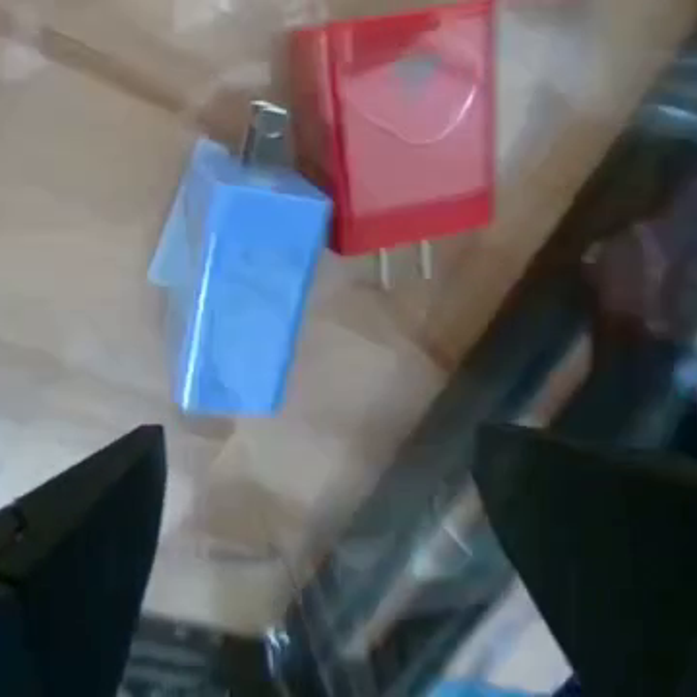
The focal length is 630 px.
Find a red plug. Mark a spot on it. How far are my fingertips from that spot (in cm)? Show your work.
Where the fingertips would meet: pixel (330, 454), depth ≈ 10.9 cm
Red plug: pixel (393, 74), depth ≈ 15.2 cm
Forward = object depth - fingertip depth = 15.2 - 10.9 = 4.3 cm
Right of the fingertips ≈ 2.0 cm
Down from the fingertips ≈ -8.4 cm
Total distance = sqrt(forward^2 + right^2 + down^2) = sqrt(4.3^2 + 2.0^2 + (-8.4)^2) = 9.6 cm
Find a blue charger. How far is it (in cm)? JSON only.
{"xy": [242, 241], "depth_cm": 13.6}
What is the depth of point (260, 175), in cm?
14.9
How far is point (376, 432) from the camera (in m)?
0.235
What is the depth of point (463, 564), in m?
0.250
